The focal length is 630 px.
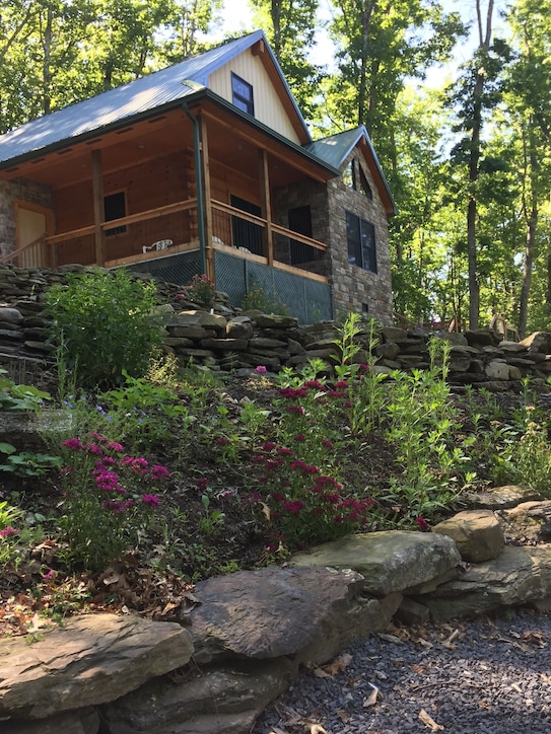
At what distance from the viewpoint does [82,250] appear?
14.6 metres

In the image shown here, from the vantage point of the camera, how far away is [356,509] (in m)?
3.43

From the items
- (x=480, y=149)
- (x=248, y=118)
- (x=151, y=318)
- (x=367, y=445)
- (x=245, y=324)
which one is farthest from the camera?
(x=480, y=149)

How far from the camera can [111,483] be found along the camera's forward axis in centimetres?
273

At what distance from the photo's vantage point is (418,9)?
73.0ft

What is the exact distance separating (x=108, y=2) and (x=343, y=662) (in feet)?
91.0

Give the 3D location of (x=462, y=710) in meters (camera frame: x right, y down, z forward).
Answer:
(0.76, 1.40, 2.54)

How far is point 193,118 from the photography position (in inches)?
431

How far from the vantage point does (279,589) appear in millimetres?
2814

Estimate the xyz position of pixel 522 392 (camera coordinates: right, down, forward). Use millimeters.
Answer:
(2906, 305, 7428)

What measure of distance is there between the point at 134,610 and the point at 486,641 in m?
1.82

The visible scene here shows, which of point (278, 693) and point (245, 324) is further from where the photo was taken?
point (245, 324)

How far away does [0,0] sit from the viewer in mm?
24026

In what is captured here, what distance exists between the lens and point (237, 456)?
413 centimetres

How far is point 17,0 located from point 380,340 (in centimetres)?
2395

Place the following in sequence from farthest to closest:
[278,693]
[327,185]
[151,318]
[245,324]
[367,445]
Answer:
[327,185] > [245,324] > [151,318] > [367,445] > [278,693]

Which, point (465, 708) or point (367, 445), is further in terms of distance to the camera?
point (367, 445)

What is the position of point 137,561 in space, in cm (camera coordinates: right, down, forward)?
(-64, 90, 289)

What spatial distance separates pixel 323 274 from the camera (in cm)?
1507

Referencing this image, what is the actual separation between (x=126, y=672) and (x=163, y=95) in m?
11.5

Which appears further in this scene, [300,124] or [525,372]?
[300,124]

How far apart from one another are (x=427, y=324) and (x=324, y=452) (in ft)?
52.6

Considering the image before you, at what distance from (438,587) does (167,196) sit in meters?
12.2
